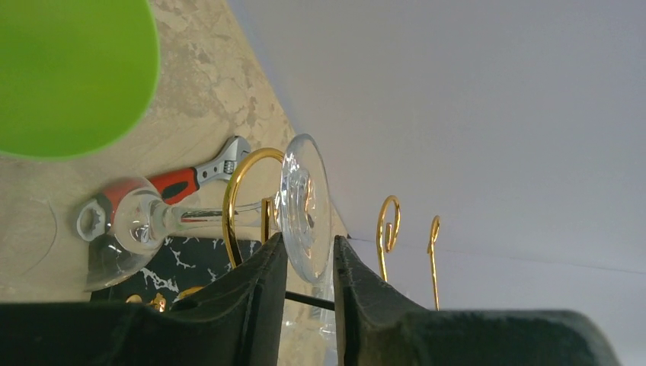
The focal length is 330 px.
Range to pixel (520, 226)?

82.4 centimetres

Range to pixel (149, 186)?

31.4 centimetres

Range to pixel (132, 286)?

29.6 centimetres

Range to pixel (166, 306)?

33.8 centimetres

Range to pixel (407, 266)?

110.2 centimetres

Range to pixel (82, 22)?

13.7 centimetres

